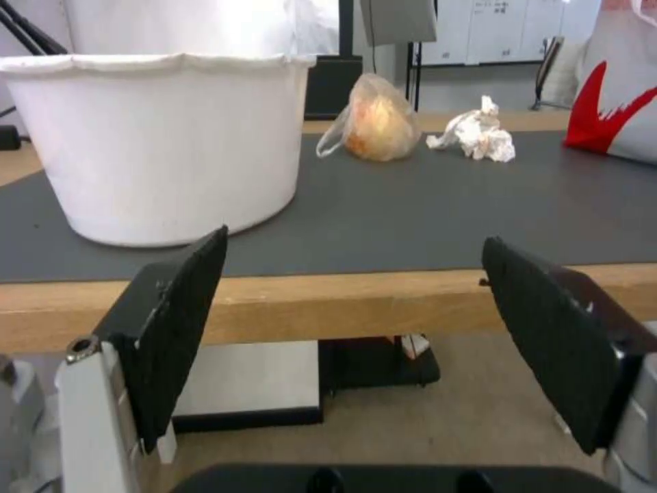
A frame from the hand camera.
From the viewpoint of this photo, the spot at pixel (636,142) is 386 mm away.
From the spot at pixel (325,162) to the spot at pixel (81,392) it is 351 mm.
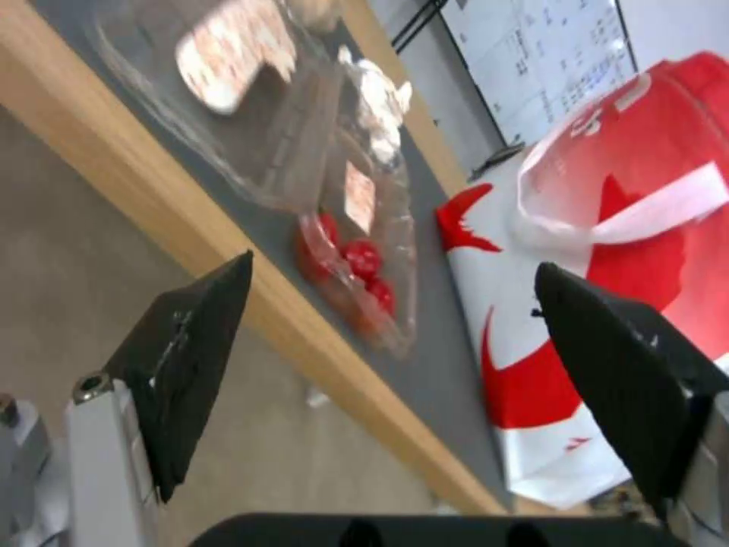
From the viewpoint of this photo, the spot at pixel (539,71) is 2796 mm away.
From the spot at pixel (539,71) to the spot at pixel (654,330) it is 3213 mm.
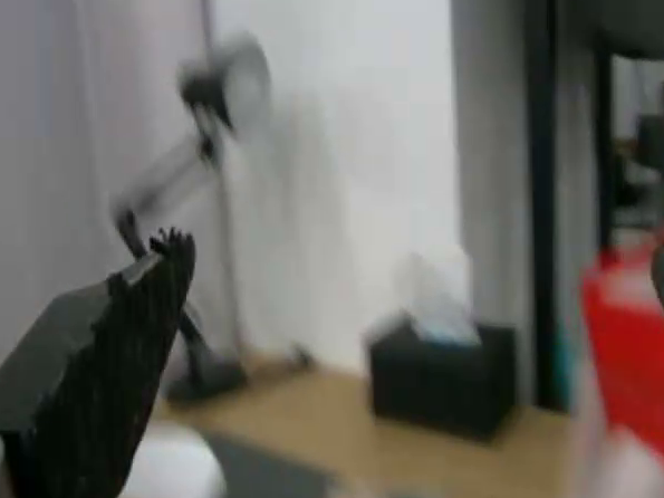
From the viewpoint of this photo, the spot at pixel (386,0) is 874 mm away.
From the spot at pixel (386,0) to the spot at pixel (175,376) it is 629 mm.
